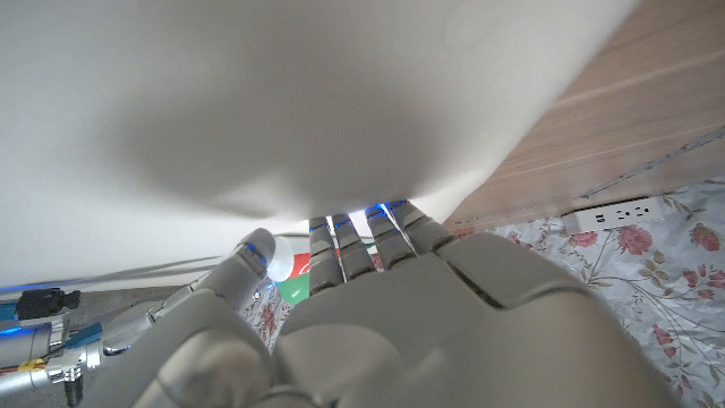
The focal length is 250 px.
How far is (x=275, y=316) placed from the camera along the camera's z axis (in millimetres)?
849

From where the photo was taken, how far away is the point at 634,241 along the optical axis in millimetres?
556

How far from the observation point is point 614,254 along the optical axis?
22.41 inches

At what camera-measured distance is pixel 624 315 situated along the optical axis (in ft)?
1.776
